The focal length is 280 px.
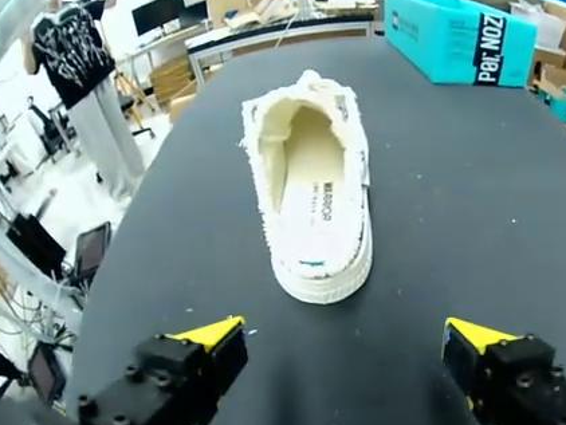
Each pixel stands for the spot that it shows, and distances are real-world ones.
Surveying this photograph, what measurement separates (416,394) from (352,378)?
0.044 m

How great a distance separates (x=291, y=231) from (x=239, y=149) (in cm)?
19.0

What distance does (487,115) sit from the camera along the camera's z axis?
317 millimetres

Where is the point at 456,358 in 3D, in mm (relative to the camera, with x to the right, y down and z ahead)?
(62, 56, 80)

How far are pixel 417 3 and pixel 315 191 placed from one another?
1.409 feet

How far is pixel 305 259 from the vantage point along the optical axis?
18.5 centimetres

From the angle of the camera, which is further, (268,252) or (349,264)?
(268,252)

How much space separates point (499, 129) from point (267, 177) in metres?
0.329

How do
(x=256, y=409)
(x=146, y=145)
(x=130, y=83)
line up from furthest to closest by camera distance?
(x=130, y=83) > (x=146, y=145) > (x=256, y=409)

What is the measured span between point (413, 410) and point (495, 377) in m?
0.114

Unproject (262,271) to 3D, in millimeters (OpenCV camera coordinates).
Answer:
(-18, 49, 232)

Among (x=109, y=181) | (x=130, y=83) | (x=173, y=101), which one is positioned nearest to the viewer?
(x=109, y=181)

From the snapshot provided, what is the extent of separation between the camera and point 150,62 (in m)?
2.868

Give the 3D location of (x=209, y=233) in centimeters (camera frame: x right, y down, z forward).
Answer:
(-7.4, 2.1, 27.5)

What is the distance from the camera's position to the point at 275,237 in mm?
192

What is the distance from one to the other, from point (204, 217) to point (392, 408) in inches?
9.63

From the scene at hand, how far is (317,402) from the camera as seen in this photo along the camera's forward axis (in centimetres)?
15.1

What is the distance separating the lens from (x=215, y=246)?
263mm

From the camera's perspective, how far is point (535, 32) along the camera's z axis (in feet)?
0.893

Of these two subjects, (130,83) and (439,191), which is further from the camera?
(130,83)

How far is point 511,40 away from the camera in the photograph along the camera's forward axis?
0.991 feet

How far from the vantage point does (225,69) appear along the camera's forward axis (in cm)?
66.8

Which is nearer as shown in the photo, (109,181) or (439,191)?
(439,191)
